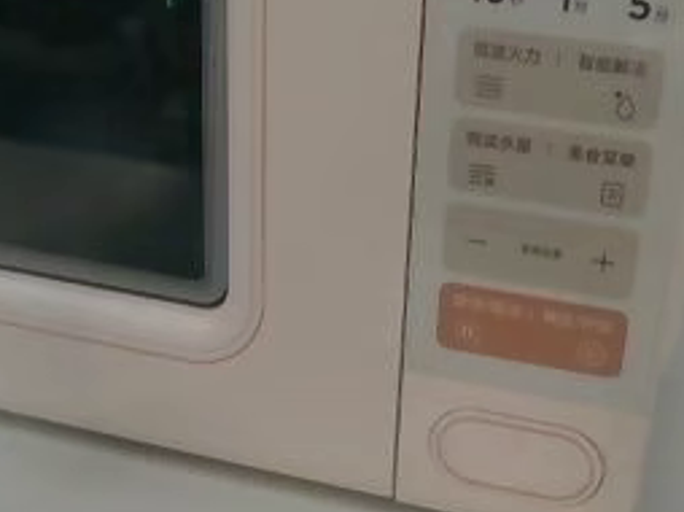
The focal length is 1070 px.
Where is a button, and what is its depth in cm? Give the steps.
Location: (529, 456)
Opposite edges: (433, 438), (602, 472)
Size in the image = sqrt((602 - 433)^2 + (472 - 438)^2) = 172 px
True size ≈ 5.7 cm
Depth = focal length * true size / size in the image = 1070 * 5.7 / 172 = 35.5 cm
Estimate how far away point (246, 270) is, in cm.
35.3
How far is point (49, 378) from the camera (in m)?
0.392
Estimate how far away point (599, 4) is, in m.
0.291
